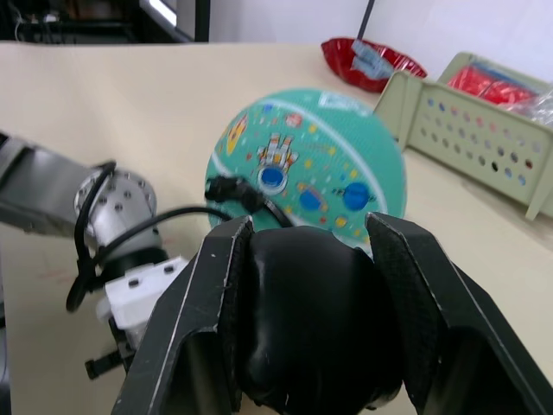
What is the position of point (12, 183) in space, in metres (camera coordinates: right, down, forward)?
(-0.193, -0.015, 0.238)

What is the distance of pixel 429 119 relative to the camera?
1.621 feet

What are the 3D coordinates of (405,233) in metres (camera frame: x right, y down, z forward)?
(0.028, 0.006, 0.074)

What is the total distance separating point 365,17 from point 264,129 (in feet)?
2.832

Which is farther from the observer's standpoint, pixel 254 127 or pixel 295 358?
pixel 254 127

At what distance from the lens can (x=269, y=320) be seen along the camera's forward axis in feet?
0.224

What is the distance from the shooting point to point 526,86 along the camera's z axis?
55.8 centimetres

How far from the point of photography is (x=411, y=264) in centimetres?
6.7

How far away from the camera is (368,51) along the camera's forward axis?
2.531 ft

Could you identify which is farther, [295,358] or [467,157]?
[467,157]

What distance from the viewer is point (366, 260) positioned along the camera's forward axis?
0.281ft

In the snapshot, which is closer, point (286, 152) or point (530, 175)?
point (286, 152)

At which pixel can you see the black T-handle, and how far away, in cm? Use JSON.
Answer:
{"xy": [309, 322], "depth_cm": 6.9}

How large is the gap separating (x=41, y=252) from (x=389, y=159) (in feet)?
1.068

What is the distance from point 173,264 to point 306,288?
161 millimetres

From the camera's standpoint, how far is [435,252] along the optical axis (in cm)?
6.8

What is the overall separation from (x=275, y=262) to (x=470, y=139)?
48.2 centimetres

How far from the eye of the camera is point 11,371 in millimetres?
243
